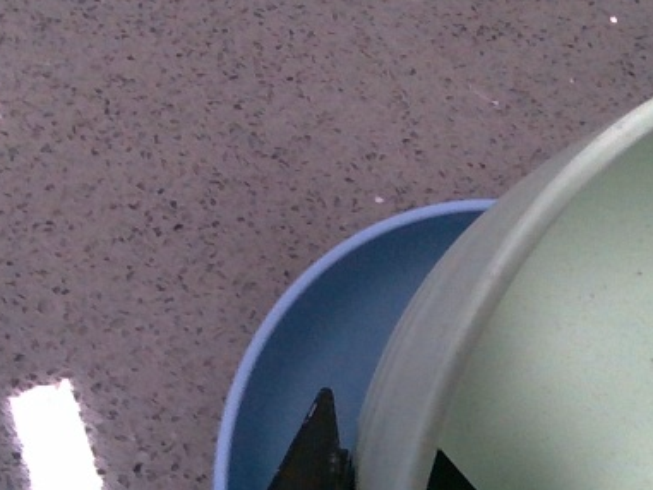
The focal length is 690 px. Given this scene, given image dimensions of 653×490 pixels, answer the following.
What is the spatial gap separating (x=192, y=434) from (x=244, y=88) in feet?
0.38

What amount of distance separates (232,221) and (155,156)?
0.03 metres

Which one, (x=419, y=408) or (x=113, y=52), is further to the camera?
(x=113, y=52)

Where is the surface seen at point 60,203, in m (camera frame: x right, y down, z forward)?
(-0.083, -0.013, 0.209)

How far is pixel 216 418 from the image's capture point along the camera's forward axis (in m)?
0.20

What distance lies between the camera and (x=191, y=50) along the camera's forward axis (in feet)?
0.77

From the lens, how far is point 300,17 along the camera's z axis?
24.7 cm

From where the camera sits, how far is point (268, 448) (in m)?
0.16

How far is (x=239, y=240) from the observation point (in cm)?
21.4

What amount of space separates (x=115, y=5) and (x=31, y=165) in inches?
2.60

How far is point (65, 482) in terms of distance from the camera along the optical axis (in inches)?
7.18

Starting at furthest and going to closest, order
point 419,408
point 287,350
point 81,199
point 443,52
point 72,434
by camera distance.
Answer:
1. point 443,52
2. point 81,199
3. point 72,434
4. point 287,350
5. point 419,408

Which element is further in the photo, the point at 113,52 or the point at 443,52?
the point at 443,52

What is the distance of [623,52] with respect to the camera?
0.881 feet

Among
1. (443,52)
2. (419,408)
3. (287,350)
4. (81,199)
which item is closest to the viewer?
(419,408)

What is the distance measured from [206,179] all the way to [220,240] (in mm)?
22

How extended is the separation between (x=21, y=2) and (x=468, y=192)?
167 millimetres

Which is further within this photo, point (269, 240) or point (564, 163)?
point (269, 240)

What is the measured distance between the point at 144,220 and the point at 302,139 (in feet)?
0.19

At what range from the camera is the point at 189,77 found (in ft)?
0.76

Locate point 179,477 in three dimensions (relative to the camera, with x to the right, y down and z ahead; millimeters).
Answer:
(-41, 65, 188)

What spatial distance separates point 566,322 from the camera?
131 mm

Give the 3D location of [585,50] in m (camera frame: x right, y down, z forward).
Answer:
(0.097, -0.074, 0.265)
